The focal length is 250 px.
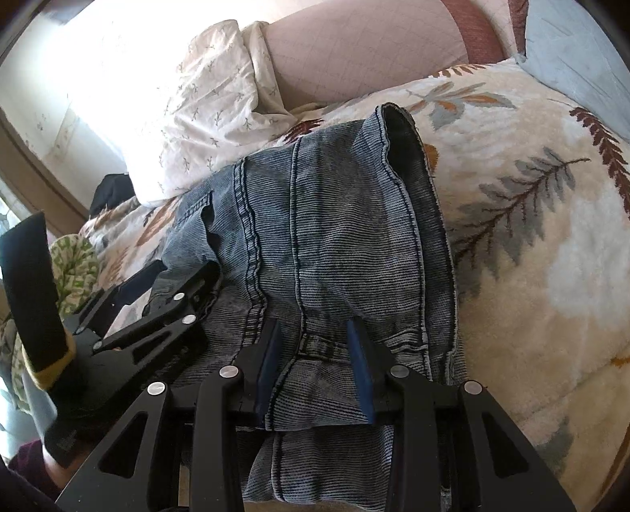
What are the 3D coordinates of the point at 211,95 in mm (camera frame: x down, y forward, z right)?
(-261, 312, -167)

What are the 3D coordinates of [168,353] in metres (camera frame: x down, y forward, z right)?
(0.046, 0.096, -0.070)

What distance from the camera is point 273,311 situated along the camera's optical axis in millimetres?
126

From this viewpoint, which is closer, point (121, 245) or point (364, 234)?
point (364, 234)

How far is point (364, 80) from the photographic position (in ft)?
1.070

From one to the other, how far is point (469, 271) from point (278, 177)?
4.74 inches

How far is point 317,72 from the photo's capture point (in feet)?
1.074

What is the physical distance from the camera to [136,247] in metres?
0.375

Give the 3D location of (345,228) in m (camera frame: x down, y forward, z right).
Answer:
(-0.014, 0.118, 0.015)

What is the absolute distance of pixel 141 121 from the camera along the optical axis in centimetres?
36.5

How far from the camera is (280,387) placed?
95mm

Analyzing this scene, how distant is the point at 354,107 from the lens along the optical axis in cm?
30.3

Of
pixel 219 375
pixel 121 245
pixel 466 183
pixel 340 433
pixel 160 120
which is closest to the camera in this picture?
pixel 219 375

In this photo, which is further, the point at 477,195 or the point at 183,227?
the point at 183,227

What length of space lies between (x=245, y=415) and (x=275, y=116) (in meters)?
0.362

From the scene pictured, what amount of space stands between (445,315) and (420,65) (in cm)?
41.1

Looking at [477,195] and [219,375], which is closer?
[219,375]

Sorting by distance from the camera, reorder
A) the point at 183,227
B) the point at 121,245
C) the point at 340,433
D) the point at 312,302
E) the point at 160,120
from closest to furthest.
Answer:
the point at 340,433, the point at 312,302, the point at 183,227, the point at 160,120, the point at 121,245

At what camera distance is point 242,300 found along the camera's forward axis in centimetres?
13.6

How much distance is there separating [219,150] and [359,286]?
13.50 inches

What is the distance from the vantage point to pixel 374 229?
117 mm

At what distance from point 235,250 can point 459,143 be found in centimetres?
20.0

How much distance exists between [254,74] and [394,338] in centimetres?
42.7
